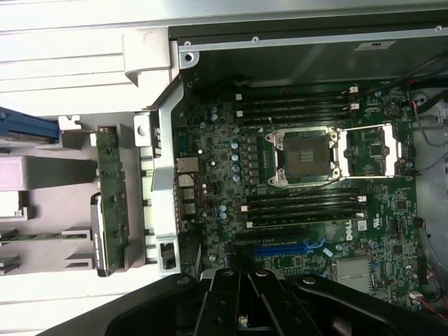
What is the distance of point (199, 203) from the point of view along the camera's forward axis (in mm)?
349

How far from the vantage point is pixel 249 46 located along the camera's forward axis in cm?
20.3

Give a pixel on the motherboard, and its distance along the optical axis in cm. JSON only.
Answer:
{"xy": [301, 189], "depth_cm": 35.4}

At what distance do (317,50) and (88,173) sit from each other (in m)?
0.301

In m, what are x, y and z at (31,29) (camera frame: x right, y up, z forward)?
(-0.257, 0.189, 0.365)

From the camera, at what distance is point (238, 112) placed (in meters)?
0.332

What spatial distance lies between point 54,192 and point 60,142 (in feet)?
0.271

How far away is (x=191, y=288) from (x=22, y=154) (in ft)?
1.220

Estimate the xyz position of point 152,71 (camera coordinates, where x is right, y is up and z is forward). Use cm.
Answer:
(-5.2, 7.3, 20.2)

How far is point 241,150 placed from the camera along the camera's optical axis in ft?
1.152

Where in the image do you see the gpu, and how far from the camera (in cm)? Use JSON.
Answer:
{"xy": [112, 202], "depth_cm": 31.0}

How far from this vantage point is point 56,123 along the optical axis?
324mm

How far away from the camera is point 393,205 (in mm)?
359

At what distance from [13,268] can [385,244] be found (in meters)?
0.490

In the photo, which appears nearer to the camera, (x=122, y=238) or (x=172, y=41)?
(x=172, y=41)

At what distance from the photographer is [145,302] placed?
90mm

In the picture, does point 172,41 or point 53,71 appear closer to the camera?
point 172,41

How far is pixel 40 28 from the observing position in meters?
0.365

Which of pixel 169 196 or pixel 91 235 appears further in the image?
pixel 91 235
